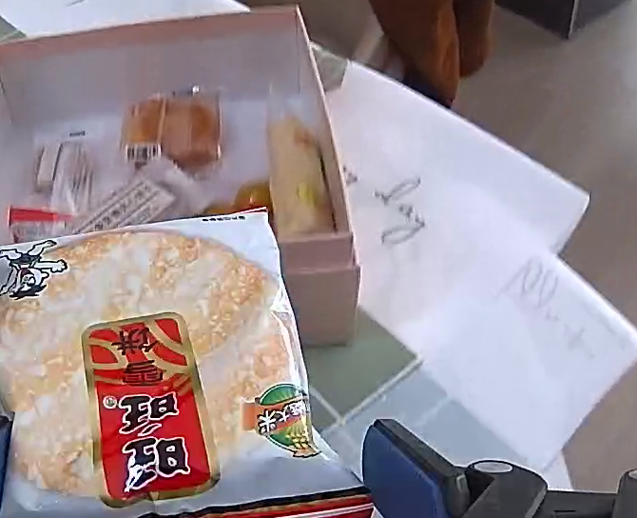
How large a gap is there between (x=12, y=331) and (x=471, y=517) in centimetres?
9.2

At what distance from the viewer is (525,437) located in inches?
11.39

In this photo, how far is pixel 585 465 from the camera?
1112mm

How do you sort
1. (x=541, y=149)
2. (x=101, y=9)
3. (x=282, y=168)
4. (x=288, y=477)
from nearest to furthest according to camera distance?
(x=288, y=477) → (x=282, y=168) → (x=101, y=9) → (x=541, y=149)

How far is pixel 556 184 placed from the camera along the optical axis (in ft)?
1.217

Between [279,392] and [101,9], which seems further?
[101,9]

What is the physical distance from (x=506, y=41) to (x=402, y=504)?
2042 millimetres

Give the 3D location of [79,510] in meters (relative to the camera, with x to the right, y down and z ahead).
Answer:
(-0.039, 0.043, 0.111)

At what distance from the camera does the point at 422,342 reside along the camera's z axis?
323 mm

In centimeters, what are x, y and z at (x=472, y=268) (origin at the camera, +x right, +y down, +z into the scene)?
(7.8, 0.4, 35.0)

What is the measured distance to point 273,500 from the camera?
121 millimetres

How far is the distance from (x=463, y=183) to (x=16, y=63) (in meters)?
0.274

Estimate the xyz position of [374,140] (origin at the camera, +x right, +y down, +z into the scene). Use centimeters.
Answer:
(3.3, -6.9, 41.2)

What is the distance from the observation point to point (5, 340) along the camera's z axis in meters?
0.127

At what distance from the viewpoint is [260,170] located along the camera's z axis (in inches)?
15.68

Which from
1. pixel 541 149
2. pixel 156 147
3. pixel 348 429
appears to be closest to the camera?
pixel 348 429

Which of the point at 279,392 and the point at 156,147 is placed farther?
the point at 156,147

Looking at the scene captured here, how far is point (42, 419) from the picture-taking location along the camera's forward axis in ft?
0.387

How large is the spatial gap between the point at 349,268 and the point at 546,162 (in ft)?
4.773

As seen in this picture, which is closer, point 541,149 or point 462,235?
point 462,235

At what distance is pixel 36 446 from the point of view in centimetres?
11.5

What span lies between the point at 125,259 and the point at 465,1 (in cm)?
96.9

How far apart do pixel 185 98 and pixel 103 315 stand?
1.010 ft
